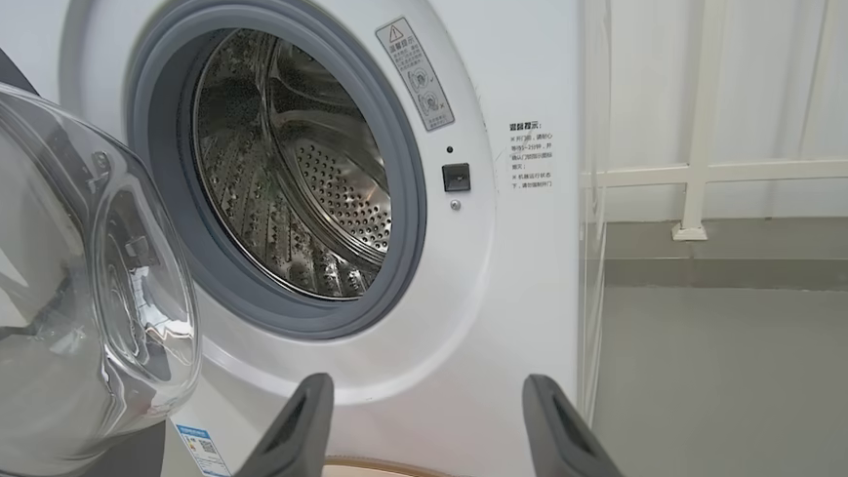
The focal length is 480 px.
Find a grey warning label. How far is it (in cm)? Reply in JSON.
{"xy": [397, 36], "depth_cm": 35.3}
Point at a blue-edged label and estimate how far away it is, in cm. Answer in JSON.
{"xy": [198, 441], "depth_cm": 72.7}
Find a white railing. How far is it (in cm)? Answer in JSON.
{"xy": [692, 173], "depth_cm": 105.1}
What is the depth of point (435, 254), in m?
0.44
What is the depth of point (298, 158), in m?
0.77
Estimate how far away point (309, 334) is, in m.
0.55
